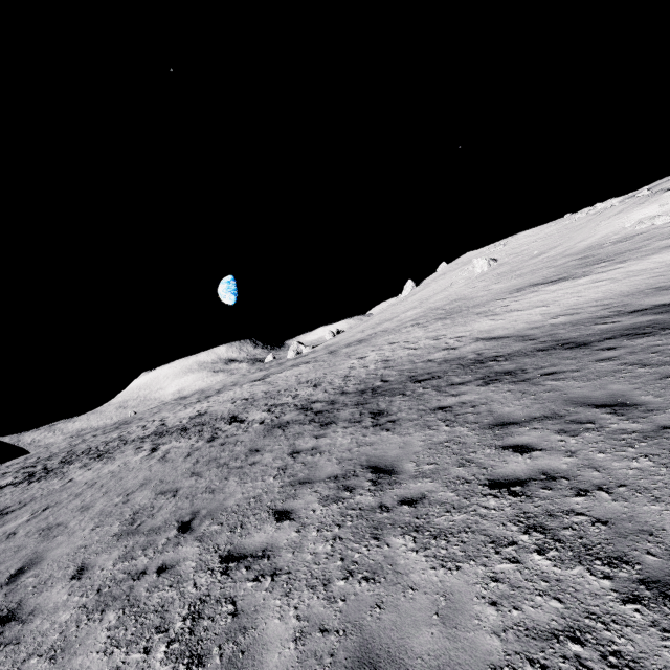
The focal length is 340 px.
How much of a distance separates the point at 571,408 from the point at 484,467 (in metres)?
2.37

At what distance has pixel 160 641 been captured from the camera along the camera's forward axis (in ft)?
12.6

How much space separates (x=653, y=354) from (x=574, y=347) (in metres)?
2.79

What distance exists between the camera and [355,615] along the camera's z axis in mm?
3305

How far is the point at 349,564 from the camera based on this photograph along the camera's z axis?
4.04 metres

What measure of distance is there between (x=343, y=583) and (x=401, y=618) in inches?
34.0

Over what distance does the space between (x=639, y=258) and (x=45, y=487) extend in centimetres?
3757

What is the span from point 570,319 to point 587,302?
3.21 meters

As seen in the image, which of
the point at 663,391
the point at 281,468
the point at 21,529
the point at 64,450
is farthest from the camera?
the point at 64,450

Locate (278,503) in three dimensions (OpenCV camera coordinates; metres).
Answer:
(-1.07, 3.20, 6.39)

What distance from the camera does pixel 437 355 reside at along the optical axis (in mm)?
16875

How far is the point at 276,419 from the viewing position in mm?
14836

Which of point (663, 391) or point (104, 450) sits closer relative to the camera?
point (663, 391)

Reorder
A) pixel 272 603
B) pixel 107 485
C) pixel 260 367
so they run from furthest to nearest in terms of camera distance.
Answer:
pixel 260 367
pixel 107 485
pixel 272 603

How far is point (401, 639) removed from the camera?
290cm

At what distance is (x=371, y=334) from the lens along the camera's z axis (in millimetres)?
45406

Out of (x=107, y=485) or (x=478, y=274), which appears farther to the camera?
(x=478, y=274)

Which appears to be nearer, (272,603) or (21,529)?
(272,603)

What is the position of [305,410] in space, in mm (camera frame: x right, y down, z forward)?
(-1297, 3299, 14562)

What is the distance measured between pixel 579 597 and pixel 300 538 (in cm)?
344

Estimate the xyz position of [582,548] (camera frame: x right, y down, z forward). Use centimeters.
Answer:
(236, 203, 319)

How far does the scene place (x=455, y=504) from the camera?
4520mm

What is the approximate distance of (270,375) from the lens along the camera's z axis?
43219 millimetres
